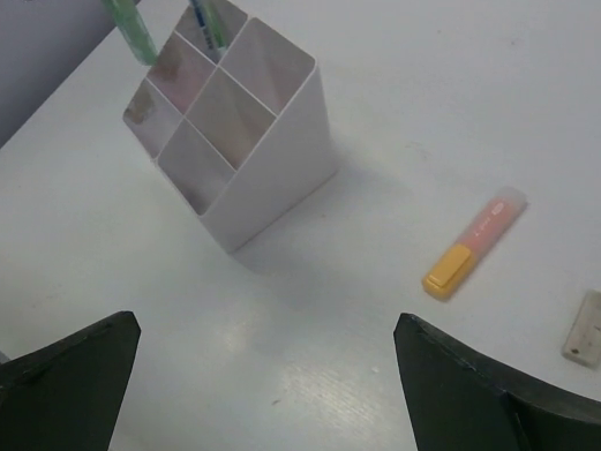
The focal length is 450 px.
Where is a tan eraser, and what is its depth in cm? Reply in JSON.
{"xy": [593, 328], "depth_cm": 31.8}
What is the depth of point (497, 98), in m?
0.446
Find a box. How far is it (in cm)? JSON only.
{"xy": [277, 166], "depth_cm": 39.3}
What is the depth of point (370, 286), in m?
0.390
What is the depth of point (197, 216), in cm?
38.6
